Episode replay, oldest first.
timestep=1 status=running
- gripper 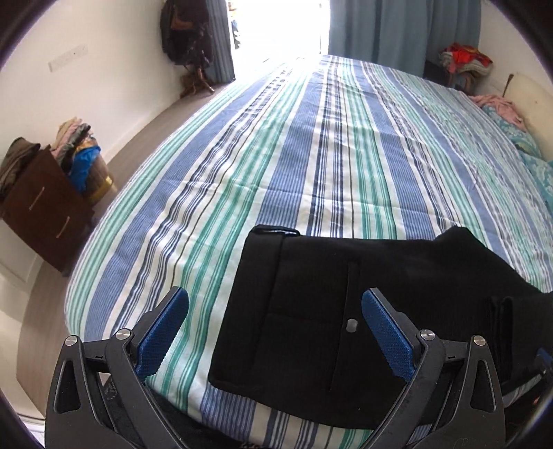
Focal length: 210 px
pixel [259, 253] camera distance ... 0.187 meters
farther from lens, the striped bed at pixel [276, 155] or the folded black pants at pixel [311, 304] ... The striped bed
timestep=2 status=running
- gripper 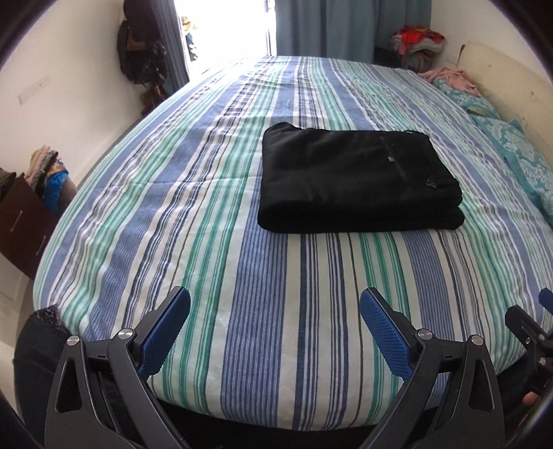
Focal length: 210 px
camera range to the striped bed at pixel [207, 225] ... 0.277 meters
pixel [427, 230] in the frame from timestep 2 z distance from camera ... 0.240 meters
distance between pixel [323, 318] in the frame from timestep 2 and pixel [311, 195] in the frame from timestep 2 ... 0.129 meters
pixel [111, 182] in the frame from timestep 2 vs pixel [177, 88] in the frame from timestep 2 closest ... Pixel [111, 182] in the frame from timestep 2
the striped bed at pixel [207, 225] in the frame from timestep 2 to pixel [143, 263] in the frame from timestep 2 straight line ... 0.102 meters
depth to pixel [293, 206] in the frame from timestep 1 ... 0.290 meters
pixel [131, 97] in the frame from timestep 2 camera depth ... 1.627 meters
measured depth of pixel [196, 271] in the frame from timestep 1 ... 0.234 meters
